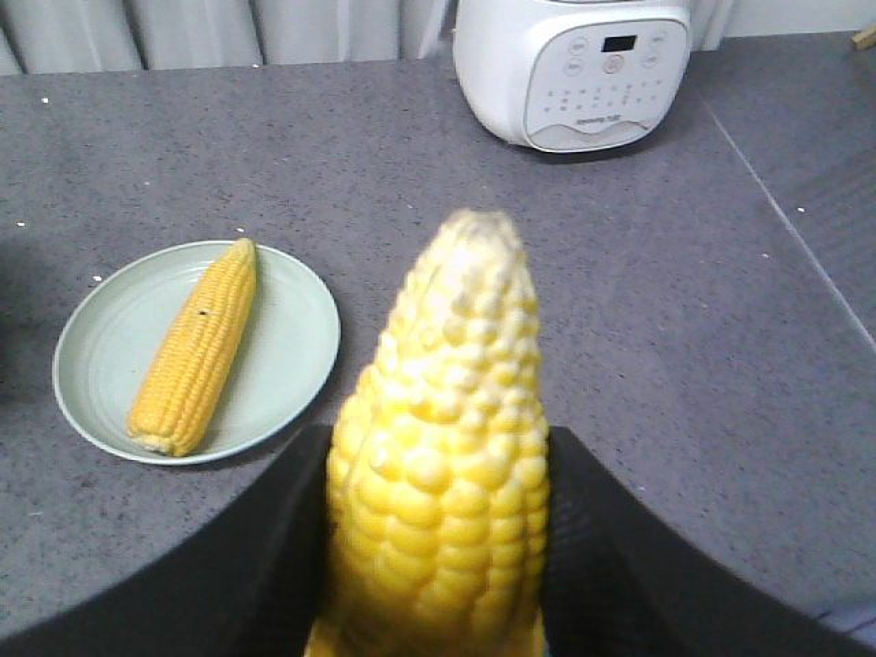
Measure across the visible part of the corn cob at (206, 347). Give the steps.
Physical size ~ 4.6 cm
Endpoints: (169, 332), (233, 358)
Size in pixels = sqrt((233 - 169)**2 + (358 - 332)**2) = 69 px
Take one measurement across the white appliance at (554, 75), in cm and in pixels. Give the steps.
Physical size ~ 21.9 cm
Endpoints: (457, 75), (682, 75)
Size in pixels = 682 - 457 = 225 px
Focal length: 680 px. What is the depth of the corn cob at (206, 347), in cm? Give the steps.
Distance = focal length * physical size / size in pixels = 680 * 4.6 / 69 = 45.3 cm
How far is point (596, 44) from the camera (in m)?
0.583
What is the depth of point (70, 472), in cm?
45.3
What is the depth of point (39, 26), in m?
0.715
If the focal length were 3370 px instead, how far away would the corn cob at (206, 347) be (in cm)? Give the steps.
Distance = focal length * physical size / size in pixels = 3370 * 4.6 / 69 = 224.7 cm
